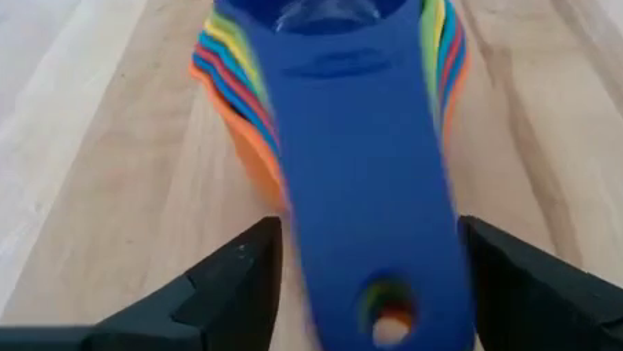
If you measured from the camera, how much farther would the point at (39,164) be than the point at (387,142)? Tell me briefly.

I'd say 10.2cm.

If you measured from the camera, how much farther would the point at (164,75) be than the point at (88,178)? Tell me briefly.

I'd say 4.0cm.

If you measured from the camera, how much farther would the point at (22,152) be than the point at (235,87)? Tell me briefly.

I'd say 8.8cm.

